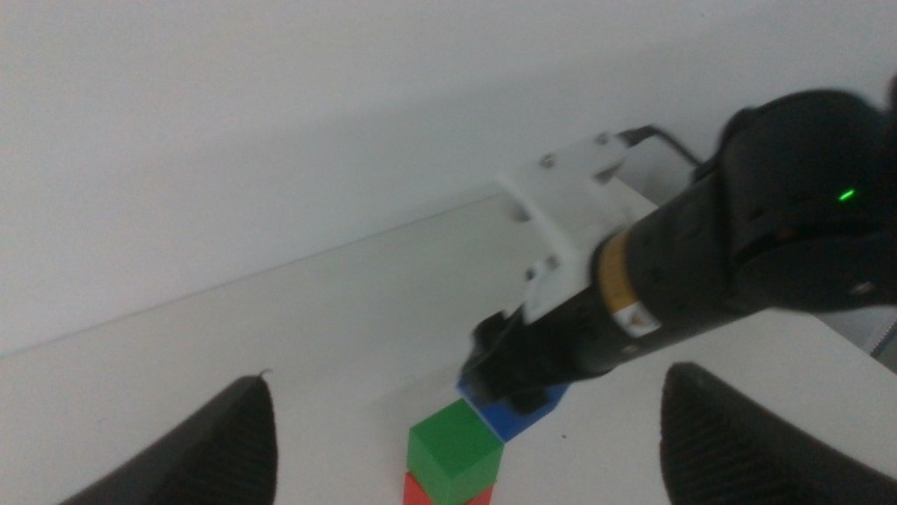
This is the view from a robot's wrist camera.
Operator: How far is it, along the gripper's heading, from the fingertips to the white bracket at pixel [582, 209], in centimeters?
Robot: Looks like 18.0 cm.
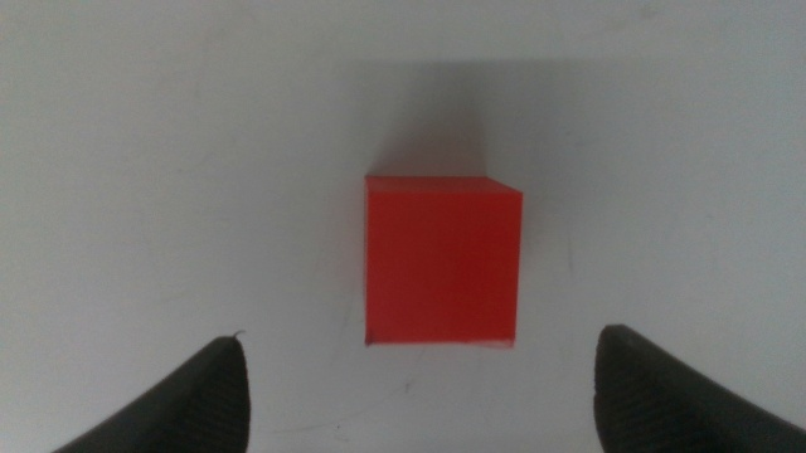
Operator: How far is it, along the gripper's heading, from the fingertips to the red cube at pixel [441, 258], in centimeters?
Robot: Looks like 5.5 cm.
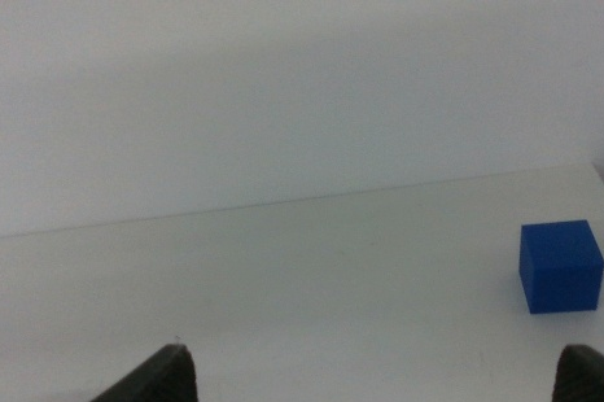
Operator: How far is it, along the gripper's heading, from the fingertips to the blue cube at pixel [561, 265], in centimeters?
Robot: Looks like 30.3 cm.
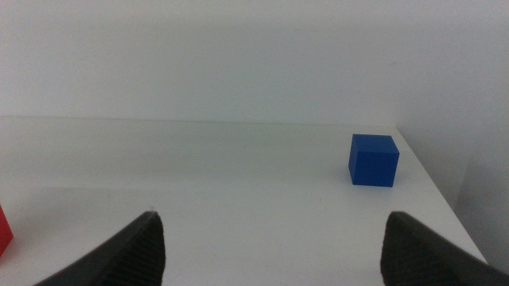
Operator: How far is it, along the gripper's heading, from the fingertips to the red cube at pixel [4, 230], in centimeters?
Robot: Looks like 20.2 cm.
